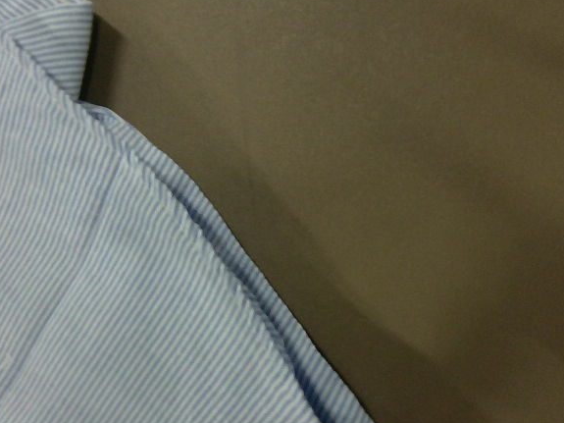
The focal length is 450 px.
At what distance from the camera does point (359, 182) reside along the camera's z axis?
0.144 meters

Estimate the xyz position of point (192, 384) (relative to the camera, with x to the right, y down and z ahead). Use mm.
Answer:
(-29, 56, 146)

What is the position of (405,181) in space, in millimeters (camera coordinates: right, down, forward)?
(38, -9, 140)

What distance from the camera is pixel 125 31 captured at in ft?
0.548

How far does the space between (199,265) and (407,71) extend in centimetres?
8.9

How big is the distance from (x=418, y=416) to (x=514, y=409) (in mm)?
27

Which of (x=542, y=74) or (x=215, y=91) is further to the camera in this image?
(x=215, y=91)

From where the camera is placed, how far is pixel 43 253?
0.531ft

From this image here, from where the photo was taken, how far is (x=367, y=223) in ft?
0.472

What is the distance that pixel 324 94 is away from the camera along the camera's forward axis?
0.147m

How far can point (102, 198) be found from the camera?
6.03 inches

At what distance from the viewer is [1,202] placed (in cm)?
16.7

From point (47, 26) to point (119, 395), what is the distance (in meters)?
0.132

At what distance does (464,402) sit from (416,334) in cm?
2.4

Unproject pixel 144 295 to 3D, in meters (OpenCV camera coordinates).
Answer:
(-0.047, 0.029, 0.153)

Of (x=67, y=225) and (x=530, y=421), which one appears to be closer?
(x=530, y=421)

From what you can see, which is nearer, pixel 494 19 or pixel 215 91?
pixel 494 19

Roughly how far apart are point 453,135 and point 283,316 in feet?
0.253

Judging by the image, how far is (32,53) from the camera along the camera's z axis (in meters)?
0.161

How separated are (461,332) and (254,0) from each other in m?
0.125

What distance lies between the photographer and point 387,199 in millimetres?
142
